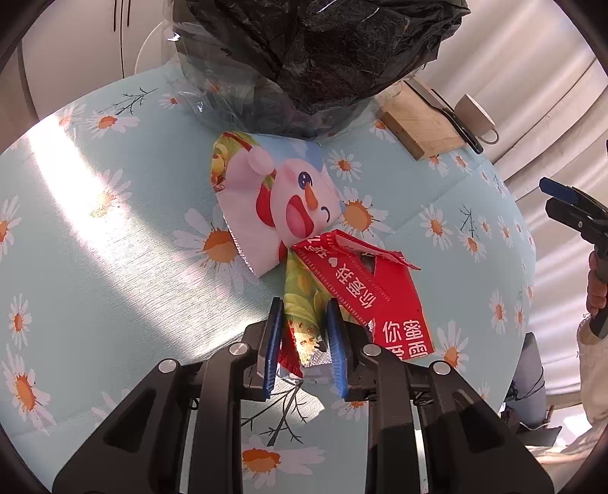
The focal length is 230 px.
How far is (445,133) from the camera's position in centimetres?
31.5

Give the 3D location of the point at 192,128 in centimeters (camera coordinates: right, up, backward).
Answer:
(-9.3, 9.9, -16.3)

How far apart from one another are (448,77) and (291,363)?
3.263ft

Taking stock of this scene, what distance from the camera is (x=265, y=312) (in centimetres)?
13.0

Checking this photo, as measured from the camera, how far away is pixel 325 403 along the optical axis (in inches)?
4.67

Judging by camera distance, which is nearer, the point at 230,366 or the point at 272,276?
the point at 230,366

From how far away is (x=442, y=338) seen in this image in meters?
0.167

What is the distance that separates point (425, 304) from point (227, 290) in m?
0.154

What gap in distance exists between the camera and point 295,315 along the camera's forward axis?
109mm

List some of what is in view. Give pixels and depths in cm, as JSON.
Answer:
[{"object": "green foil wrapper", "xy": [301, 304], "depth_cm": 11.3}, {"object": "snowman-print packet", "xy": [274, 198], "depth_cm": 12.4}, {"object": "black bag", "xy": [323, 49], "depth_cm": 8.5}]

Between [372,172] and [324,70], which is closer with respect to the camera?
[324,70]

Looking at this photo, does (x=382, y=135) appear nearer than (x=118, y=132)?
No

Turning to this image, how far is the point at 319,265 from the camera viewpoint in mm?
124

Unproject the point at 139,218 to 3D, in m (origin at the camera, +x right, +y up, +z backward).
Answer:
(-0.105, 0.018, -0.123)

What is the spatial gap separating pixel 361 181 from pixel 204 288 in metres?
0.156

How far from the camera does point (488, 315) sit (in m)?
0.204

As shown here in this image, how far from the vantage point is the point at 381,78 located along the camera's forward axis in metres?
0.101

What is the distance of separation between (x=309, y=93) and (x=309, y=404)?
18.2 cm
